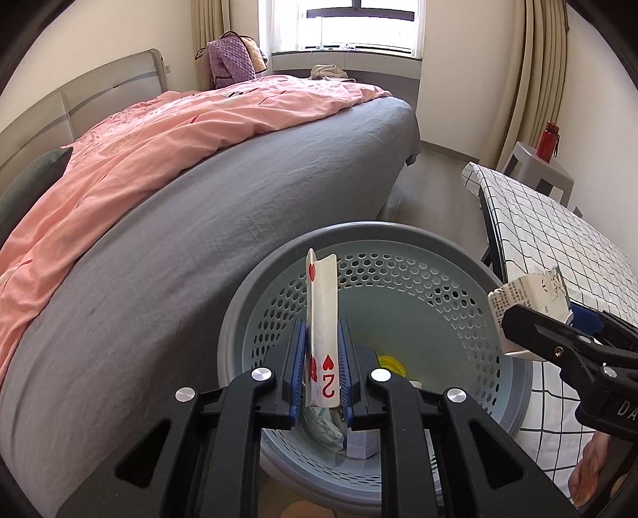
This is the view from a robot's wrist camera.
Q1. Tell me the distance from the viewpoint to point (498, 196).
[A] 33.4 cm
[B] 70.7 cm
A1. [A]

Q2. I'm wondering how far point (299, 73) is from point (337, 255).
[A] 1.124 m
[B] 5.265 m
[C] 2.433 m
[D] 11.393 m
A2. [C]

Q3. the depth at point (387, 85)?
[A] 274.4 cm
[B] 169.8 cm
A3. [B]

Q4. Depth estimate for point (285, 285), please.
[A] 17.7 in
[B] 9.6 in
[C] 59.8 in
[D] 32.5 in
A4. [B]

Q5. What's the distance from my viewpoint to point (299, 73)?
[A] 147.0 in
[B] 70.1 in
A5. [B]

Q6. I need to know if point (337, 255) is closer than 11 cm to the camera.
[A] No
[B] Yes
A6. [A]

